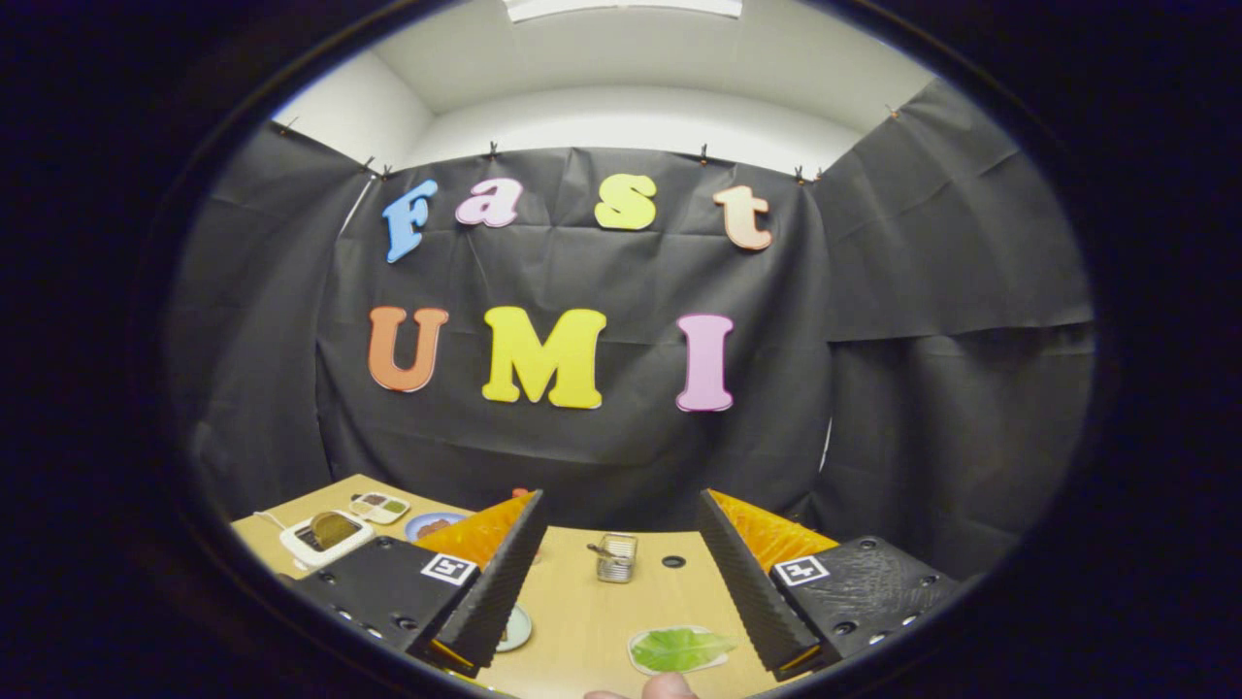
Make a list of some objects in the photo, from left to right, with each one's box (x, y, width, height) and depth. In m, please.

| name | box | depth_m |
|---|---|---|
| orange letter | [368, 307, 80, 85] | 0.829 |
| blue letter | [382, 180, 56, 83] | 0.843 |
| pink letter | [456, 179, 67, 48] | 0.870 |
| yellow letter | [482, 307, 124, 102] | 0.879 |
| yellow letter | [595, 174, 62, 56] | 0.892 |
| metal wire basket | [597, 533, 40, 49] | 0.492 |
| pink letter | [676, 315, 58, 97] | 0.870 |
| orange letter | [713, 185, 59, 65] | 0.887 |

